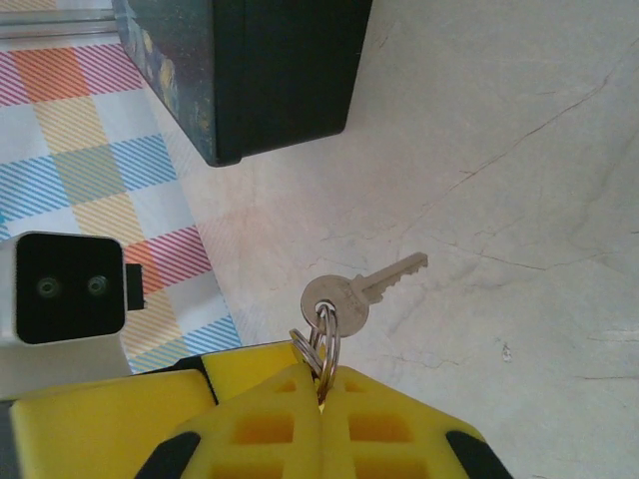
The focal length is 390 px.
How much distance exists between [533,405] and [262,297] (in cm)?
34.1

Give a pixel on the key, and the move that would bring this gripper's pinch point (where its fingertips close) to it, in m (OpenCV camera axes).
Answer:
(351, 291), offset (0.009, -0.021, 0.017)

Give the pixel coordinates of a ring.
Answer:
(328, 345)

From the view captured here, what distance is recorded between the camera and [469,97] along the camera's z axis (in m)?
0.167

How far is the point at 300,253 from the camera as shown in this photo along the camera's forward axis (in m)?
0.354

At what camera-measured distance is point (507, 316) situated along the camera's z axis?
18.7 cm

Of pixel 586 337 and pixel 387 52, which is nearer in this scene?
pixel 586 337

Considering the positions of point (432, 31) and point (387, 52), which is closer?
point (432, 31)

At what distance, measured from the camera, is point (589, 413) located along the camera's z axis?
0.552ft

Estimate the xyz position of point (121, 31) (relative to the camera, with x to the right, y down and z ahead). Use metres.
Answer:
(-0.142, -0.154, 0.285)

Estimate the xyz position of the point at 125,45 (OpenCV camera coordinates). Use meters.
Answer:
(-0.140, -0.144, 0.287)

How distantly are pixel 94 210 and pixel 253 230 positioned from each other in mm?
360

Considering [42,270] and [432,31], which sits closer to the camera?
[42,270]

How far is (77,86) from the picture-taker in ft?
2.151

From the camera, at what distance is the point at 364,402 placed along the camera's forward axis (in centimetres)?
7.2

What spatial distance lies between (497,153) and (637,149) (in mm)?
48

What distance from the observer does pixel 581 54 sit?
0.128 meters

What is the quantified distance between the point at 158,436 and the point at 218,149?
0.143m

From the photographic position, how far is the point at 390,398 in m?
0.073
